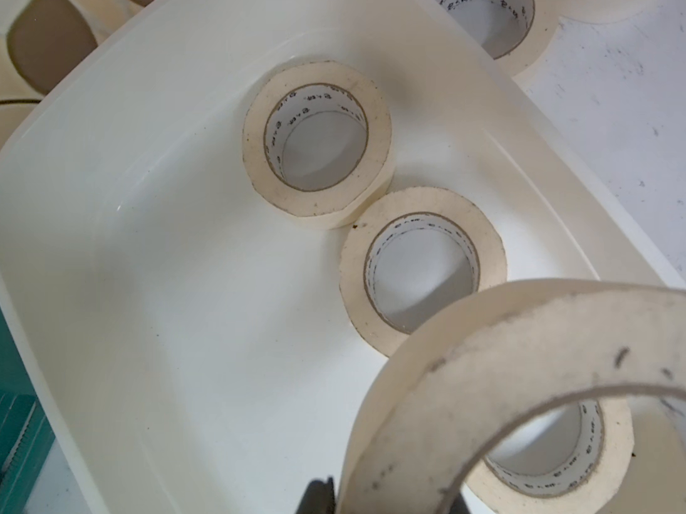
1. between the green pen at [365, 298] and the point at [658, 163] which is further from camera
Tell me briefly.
The camera can't see the green pen from here.
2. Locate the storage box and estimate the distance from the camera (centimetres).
[174, 294], 35.8 cm
